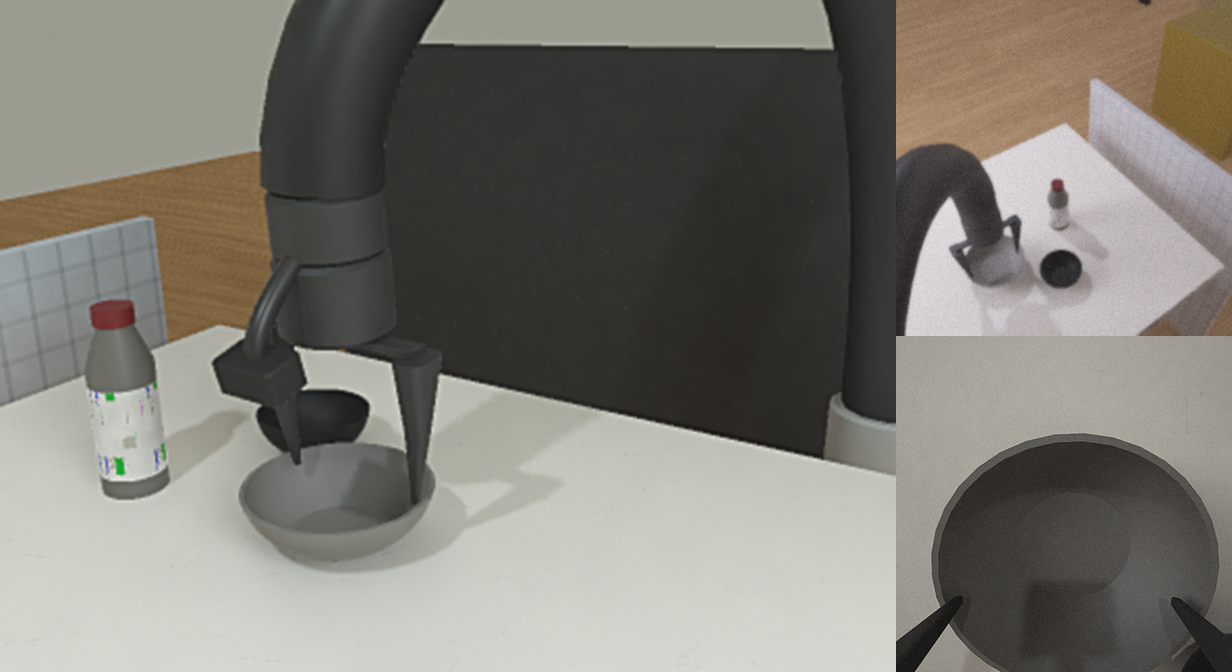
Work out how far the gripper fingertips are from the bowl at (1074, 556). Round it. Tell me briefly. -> Looks like 3 centimetres.
